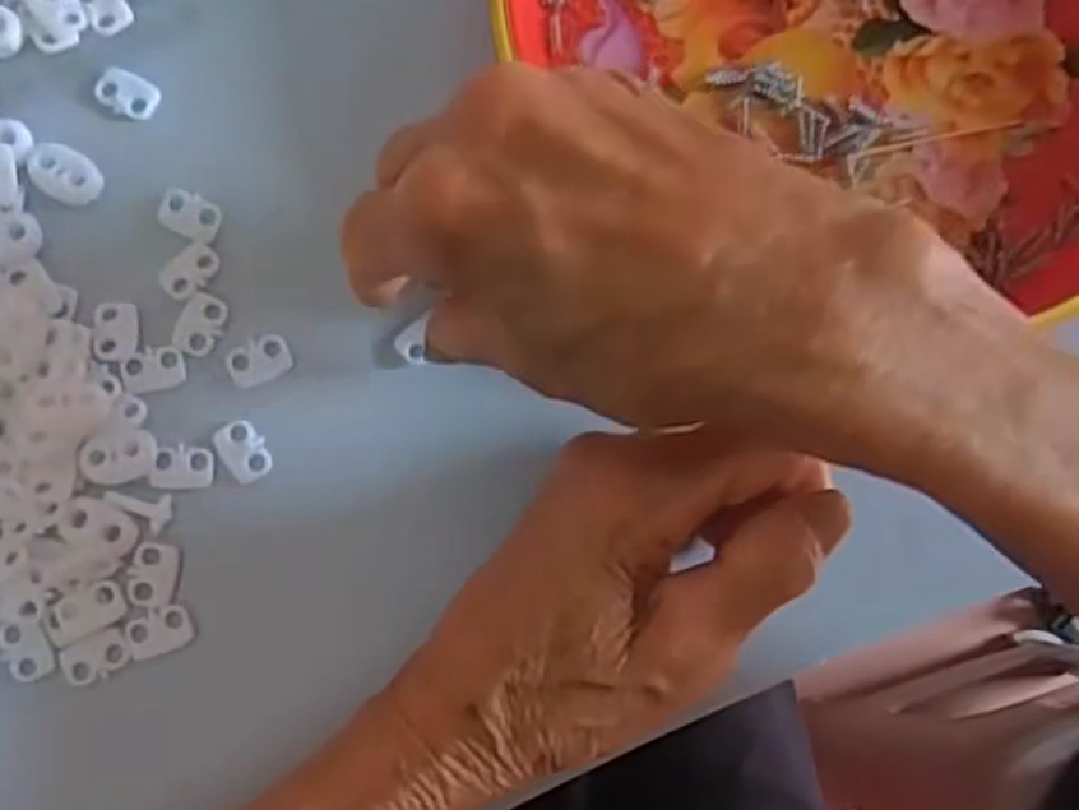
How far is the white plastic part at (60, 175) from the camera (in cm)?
30.1
